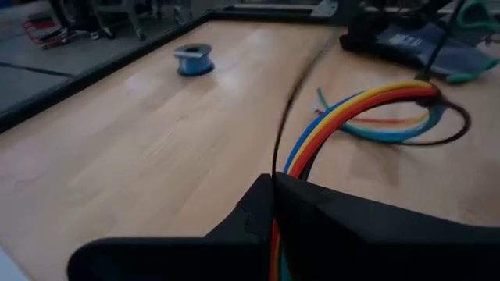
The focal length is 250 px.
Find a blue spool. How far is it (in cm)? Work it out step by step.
Location: (197, 65)
Endpoints: (179, 62), (208, 57)
Span in pixels = √((208 - 179)² + (62 - 57)²) = 29 px
True span ≈ 4.9 cm
Distance = focal length · true span / span in pixels = 250 · 4.9 / 29 = 42.2 cm
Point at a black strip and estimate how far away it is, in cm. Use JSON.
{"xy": [33, 69], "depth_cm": 266.5}
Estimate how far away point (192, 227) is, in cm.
20.3
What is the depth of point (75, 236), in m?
0.203
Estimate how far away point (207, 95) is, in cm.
37.1
